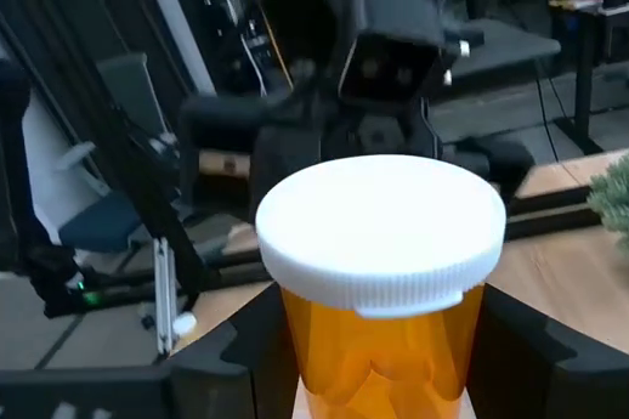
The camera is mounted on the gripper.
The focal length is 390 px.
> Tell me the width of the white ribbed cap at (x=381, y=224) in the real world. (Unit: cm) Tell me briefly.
Around 4.5 centimeters across.
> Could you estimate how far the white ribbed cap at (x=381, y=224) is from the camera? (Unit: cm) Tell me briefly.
7.5 centimeters from the camera.
